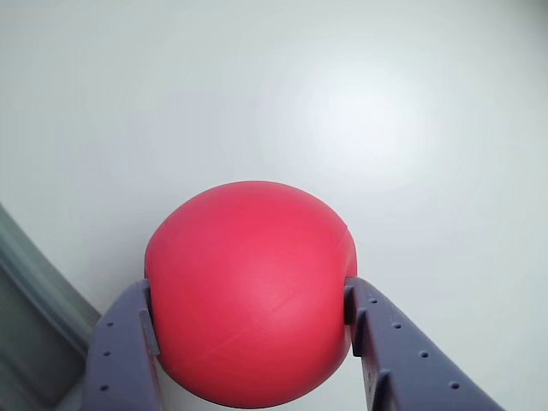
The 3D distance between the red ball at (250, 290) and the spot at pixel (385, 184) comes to 15.4 cm.
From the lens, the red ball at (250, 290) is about 11.3 cm away.
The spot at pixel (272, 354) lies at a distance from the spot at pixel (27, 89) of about 26.4 cm.
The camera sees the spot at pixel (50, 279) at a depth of 23.8 cm.
